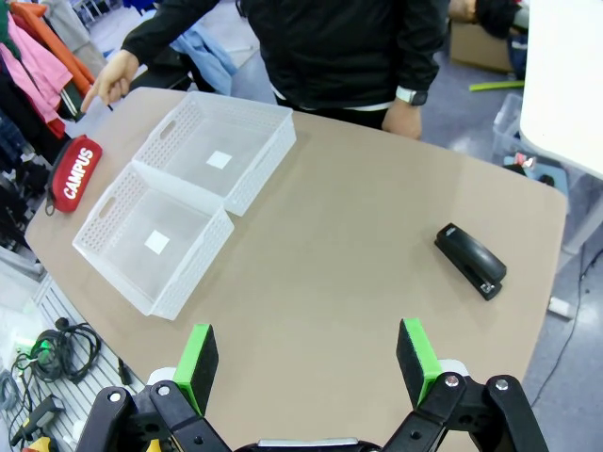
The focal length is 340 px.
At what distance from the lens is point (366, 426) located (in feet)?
1.285

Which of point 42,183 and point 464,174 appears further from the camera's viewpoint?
point 42,183

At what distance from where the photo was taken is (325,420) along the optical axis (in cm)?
40.8

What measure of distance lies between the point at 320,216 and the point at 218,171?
0.244m

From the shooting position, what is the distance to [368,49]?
0.574 m

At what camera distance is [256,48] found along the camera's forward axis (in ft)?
8.487

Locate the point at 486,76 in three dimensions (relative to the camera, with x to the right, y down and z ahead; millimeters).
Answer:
(1210, -1021, 1854)

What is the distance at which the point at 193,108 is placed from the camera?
726 millimetres

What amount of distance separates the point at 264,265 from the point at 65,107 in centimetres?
177.0

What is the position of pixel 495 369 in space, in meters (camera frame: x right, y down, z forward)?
(0.257, 0.182, 0.379)

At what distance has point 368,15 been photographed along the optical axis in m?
0.509

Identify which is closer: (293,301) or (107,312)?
(293,301)

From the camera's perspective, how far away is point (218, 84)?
2.119 m

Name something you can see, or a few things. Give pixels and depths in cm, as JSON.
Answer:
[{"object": "black stapler", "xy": [470, 259], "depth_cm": 41.3}]

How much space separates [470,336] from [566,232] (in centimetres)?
134.2

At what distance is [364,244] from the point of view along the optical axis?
51.5 centimetres

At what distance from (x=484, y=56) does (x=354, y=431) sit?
2.257 m

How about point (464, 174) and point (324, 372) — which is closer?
point (324, 372)
